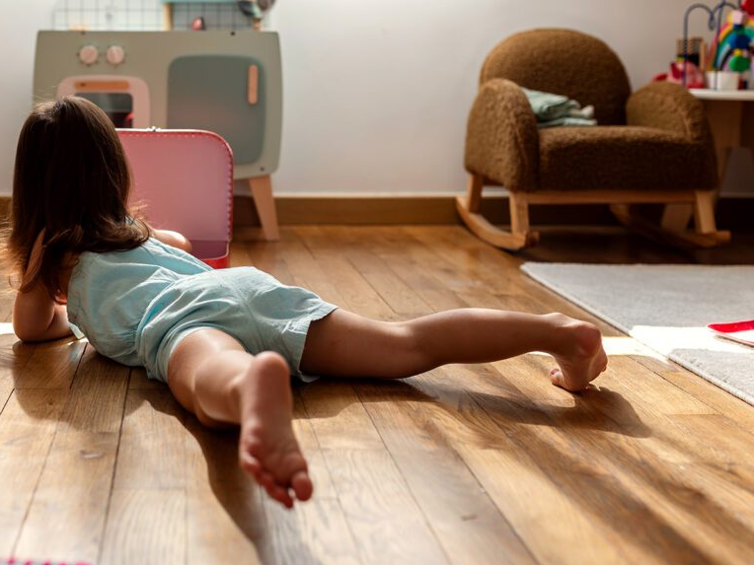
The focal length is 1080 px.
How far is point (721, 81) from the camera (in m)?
2.934
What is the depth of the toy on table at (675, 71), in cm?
305.9
